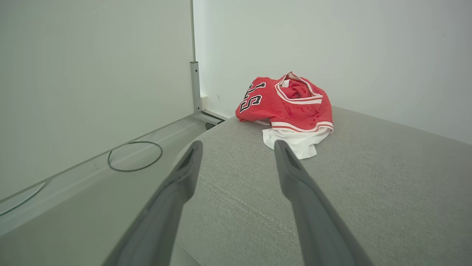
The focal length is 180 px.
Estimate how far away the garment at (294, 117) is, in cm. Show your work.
Physical size ≈ 20.3 cm
Endpoints: (249, 86), (324, 138)
Apparent size = √((324 − 249)² + (138 − 86)²) = 91 px
Depth = focal length × physical size ÷ apparent size = 180 × 20.3 ÷ 91 = 40.2 cm
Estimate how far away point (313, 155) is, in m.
0.32
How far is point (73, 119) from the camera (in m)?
0.62
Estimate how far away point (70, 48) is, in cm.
55.0
